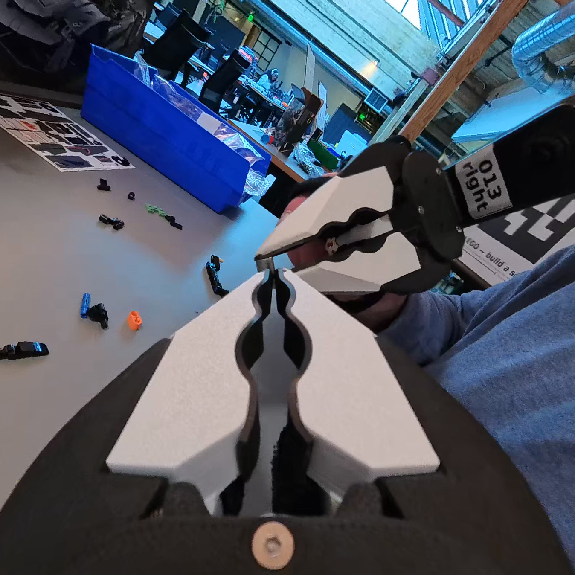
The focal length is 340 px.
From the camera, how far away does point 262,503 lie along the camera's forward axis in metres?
0.225

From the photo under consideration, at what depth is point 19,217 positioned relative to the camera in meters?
0.295

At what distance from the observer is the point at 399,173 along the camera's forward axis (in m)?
0.215

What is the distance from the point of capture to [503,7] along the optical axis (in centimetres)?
339.0

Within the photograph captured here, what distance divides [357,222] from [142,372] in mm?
159

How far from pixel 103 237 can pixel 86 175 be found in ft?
0.416

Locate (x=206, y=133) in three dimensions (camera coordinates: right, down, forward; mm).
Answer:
(-124, -230, 529)

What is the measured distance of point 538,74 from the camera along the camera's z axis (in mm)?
3912

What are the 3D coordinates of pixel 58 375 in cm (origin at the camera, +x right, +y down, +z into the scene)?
(-14.4, 5.6, 20.8)

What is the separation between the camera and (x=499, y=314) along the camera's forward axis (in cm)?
35.1

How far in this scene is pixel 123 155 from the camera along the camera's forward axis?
535mm

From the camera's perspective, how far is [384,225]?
0.223 meters

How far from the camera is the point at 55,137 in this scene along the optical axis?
0.449 metres

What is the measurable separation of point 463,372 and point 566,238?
44.0 cm

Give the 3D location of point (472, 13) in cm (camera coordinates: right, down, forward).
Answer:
(236.7, -350.1, 476.0)

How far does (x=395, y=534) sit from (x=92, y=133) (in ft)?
2.088
